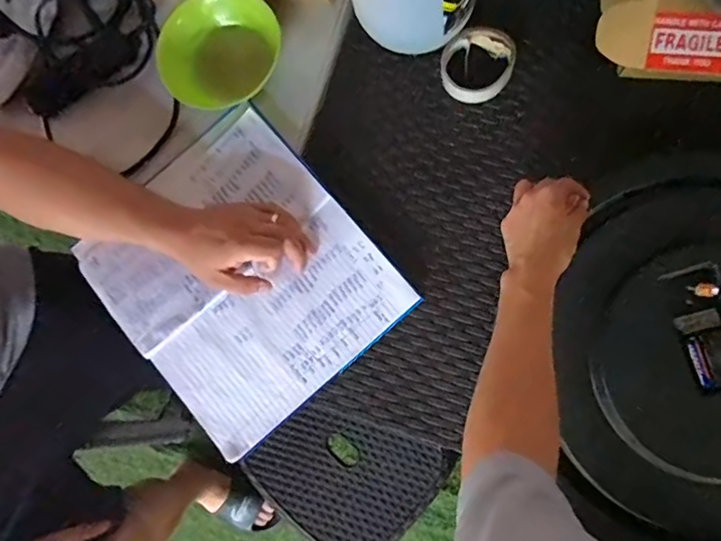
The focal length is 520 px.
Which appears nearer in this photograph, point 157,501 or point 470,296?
point 470,296

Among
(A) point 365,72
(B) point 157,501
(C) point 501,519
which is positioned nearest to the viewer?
(C) point 501,519

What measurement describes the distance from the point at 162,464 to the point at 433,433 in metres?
0.97

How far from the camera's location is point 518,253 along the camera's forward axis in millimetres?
492

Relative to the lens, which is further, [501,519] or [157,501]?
[157,501]

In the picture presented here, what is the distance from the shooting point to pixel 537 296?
454 millimetres

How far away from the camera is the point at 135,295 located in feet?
2.07

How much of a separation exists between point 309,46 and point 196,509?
3.603 feet

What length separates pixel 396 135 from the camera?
2.090 feet

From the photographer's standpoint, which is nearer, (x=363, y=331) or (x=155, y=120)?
(x=363, y=331)

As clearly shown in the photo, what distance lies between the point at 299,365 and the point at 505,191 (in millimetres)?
316

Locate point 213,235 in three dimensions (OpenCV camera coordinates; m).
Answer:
(-0.153, -0.037, 0.573)

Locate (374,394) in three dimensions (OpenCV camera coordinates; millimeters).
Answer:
(19, 143, 596)

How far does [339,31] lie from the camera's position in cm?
62.7

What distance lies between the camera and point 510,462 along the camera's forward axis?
0.33 meters

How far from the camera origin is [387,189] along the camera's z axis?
24.89 inches

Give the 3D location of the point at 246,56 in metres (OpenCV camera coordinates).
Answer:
(-0.133, -0.257, 0.646)

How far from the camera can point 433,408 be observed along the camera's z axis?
0.58 metres

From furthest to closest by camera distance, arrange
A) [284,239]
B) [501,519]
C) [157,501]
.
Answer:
[157,501] → [284,239] → [501,519]

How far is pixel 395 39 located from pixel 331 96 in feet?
0.33

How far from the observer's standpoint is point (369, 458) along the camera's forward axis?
835mm

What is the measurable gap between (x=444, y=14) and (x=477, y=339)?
36.2 centimetres

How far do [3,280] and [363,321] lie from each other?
1.863 feet
